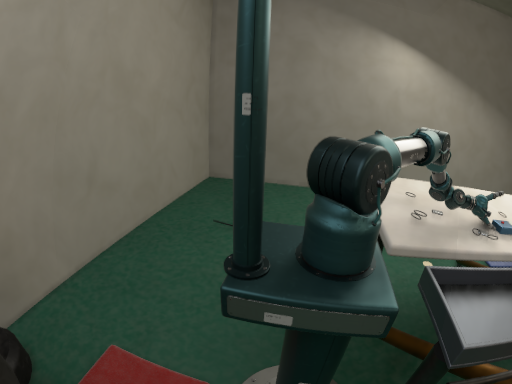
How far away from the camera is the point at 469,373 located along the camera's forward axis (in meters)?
0.409

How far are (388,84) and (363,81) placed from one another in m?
0.341

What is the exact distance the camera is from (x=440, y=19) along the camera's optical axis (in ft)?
7.595

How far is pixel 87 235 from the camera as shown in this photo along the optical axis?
163.2 centimetres

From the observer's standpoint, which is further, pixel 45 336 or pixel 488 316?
pixel 45 336

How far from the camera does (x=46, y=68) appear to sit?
1.069 metres

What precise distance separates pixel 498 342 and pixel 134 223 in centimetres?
249.9

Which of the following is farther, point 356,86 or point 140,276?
point 356,86

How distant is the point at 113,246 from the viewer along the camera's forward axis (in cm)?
189.5

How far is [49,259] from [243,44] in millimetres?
1755

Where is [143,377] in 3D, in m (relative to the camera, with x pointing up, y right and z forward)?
(-0.799, -0.485, 0.843)

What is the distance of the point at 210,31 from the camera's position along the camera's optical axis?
122.89 inches

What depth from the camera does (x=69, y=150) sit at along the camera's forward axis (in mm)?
1397

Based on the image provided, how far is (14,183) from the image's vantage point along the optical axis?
39.47 inches

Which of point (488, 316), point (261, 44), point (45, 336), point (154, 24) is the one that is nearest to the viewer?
point (261, 44)

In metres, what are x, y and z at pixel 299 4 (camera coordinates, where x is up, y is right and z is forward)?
(2.470, 0.573, 2.760)

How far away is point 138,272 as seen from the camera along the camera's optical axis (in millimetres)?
1623

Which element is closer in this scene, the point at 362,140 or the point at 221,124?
the point at 362,140

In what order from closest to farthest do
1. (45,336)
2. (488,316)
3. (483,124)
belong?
1. (488,316)
2. (45,336)
3. (483,124)

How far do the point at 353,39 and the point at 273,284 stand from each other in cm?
337.7

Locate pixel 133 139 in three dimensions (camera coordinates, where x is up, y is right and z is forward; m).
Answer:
(0.460, -1.073, 2.065)

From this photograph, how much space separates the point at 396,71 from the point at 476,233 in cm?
279.6

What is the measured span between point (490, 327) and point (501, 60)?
13.773ft
